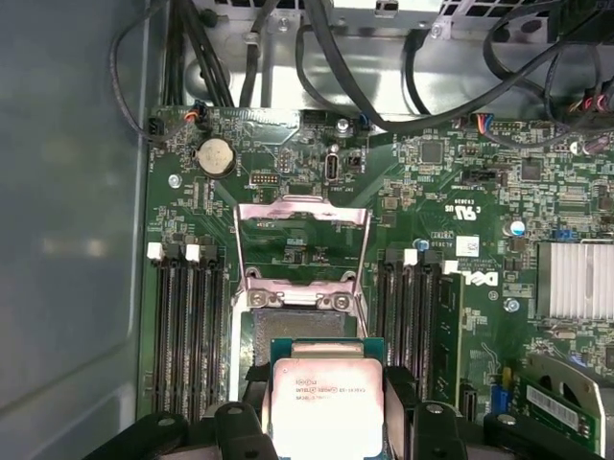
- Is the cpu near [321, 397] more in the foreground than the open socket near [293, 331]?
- Yes
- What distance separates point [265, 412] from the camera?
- Roughly 12.0 cm
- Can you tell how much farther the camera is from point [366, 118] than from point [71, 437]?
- Roughly 4.4 cm
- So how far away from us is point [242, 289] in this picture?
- Roughly 21.4 cm
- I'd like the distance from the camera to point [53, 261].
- Roughly 14.3 cm
